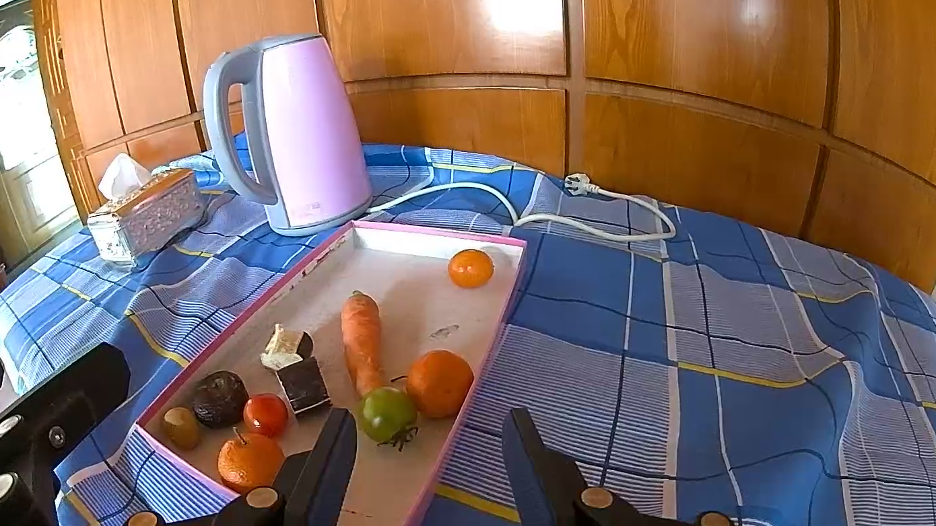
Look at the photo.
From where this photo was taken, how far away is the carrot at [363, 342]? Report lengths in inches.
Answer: About 10.8 in from the camera.
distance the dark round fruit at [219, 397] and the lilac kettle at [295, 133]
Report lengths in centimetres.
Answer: I get 30.5 cm.
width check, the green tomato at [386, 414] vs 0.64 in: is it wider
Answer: yes
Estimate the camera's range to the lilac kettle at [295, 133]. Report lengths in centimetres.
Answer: Close to 41.3 cm.
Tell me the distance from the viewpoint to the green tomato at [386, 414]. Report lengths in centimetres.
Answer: I'd estimate 22.0 cm.
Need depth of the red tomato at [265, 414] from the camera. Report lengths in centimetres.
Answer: 22.8 cm or so.
